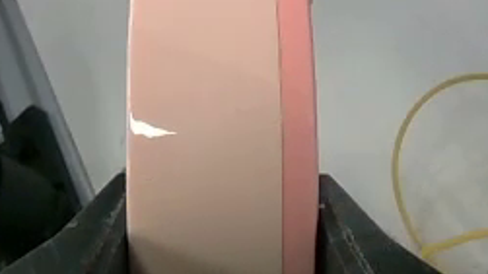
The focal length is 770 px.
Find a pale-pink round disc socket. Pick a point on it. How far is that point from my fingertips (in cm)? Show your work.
Where the fingertips would meet: at (228, 191), depth ≈ 14.9 cm
Pale-pink round disc socket: at (205, 51), depth ≈ 11.0 cm
Ahead = object depth − fingertip depth = 11.0 − 14.9 = -3.9 cm
Right of the fingertips ≈ -0.3 cm
Down from the fingertips ≈ -2.5 cm
Straight-line distance = √(ahead² + right² + down²) = √((-3.9)² + (-0.3)² + (-2.5)²) = 4.6 cm
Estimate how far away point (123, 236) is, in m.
0.11
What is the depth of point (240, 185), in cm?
10.8
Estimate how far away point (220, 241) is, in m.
0.11
